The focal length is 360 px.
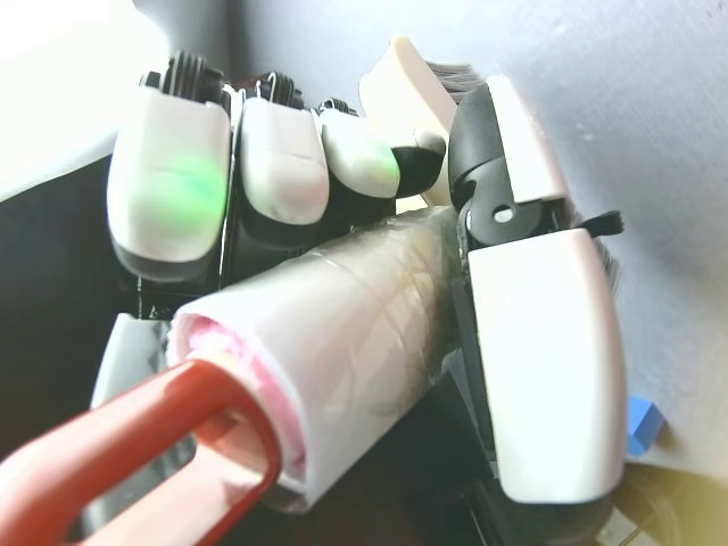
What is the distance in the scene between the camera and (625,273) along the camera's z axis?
267 mm
